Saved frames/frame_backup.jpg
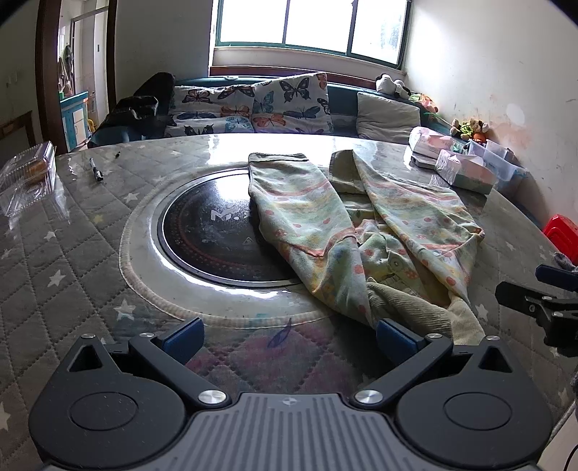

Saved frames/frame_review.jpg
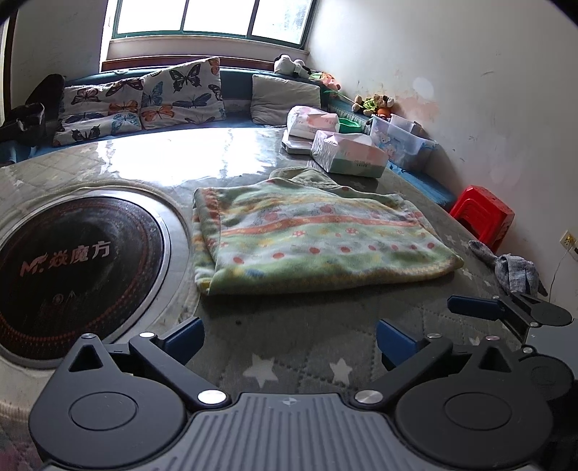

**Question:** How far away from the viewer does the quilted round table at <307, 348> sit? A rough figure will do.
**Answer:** 20 centimeters

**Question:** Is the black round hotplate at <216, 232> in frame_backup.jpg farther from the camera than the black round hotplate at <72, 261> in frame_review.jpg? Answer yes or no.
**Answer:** Yes

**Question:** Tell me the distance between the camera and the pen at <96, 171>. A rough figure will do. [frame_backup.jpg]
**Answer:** 37 centimeters

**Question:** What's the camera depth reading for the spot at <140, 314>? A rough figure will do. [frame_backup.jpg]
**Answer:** 19 centimeters

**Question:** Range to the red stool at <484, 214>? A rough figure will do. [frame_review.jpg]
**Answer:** 112 centimeters

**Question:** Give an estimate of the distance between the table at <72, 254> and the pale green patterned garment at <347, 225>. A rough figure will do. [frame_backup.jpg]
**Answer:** 31 centimeters

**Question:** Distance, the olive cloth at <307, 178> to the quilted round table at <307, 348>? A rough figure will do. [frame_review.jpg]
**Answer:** 25 centimeters

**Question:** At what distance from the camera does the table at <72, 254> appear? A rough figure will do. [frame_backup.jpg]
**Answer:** 23 centimeters

